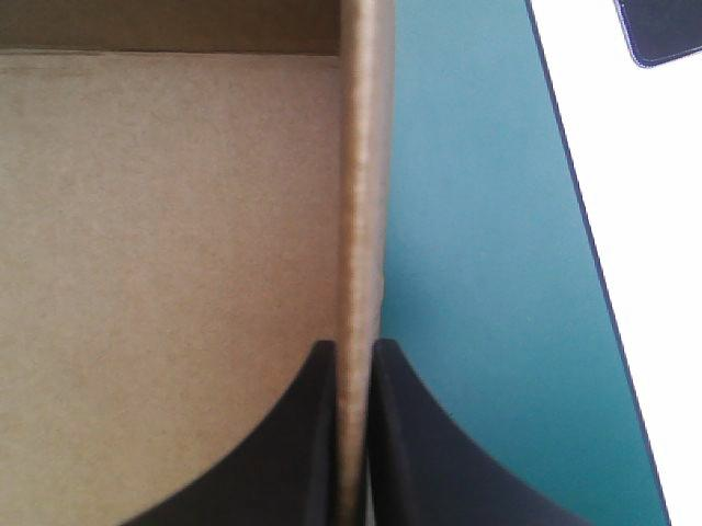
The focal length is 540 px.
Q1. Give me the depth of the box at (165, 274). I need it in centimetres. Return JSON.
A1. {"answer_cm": 18.7}

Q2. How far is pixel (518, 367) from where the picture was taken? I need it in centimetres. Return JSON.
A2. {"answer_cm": 23.0}

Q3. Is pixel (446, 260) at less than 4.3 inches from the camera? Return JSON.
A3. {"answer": false}

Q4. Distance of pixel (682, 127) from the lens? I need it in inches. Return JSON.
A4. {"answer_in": 9.1}

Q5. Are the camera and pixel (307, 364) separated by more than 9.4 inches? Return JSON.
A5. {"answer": false}

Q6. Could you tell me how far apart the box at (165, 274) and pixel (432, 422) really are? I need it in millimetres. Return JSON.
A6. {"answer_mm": 129}

